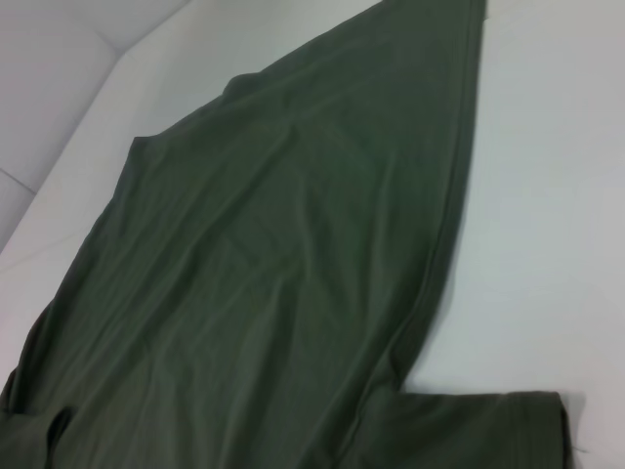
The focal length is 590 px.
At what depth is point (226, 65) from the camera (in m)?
0.80

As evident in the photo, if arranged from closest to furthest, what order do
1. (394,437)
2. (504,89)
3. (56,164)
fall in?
(394,437) < (504,89) < (56,164)

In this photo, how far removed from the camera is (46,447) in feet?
1.56

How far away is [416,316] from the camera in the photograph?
315 millimetres

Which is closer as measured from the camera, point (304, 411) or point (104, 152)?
point (304, 411)

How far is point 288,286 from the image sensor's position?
404mm

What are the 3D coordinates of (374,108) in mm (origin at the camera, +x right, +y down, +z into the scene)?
(45, -102, 467)

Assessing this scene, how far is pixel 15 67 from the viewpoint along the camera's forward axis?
1120 millimetres

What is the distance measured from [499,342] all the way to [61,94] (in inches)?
44.80

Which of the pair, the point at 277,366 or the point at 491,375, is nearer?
the point at 491,375

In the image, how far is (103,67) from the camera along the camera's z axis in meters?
1.27

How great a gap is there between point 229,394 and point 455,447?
0.17 meters

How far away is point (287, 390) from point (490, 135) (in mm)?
196

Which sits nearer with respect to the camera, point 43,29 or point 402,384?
point 402,384

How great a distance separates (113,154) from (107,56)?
486mm

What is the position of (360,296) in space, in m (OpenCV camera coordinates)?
(0.025, 0.035, 0.350)

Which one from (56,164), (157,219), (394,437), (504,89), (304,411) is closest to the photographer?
(394,437)

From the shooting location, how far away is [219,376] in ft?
1.30

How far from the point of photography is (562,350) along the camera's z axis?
0.25 m

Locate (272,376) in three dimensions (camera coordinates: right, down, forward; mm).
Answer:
(-27, 84, 359)

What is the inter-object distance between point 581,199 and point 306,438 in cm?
18.5

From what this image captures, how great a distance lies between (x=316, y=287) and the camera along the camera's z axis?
382 millimetres

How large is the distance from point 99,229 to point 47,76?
2.002 ft
